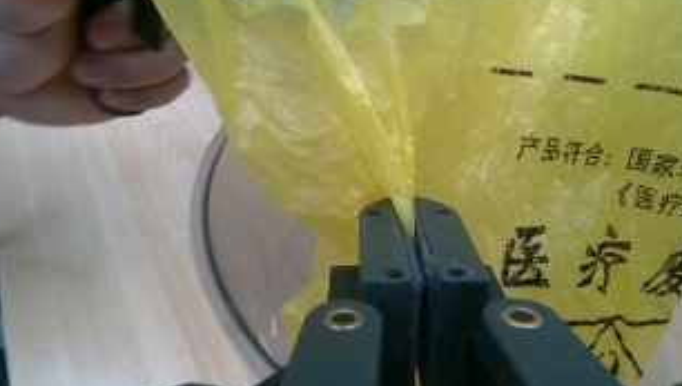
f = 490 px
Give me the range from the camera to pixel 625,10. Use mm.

122 millimetres

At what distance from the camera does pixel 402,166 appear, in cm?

11.0 centimetres

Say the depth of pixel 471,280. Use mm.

75 millimetres

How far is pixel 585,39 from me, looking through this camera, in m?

0.127 metres

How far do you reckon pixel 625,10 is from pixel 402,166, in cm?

7.4 centimetres

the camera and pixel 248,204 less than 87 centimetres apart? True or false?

true

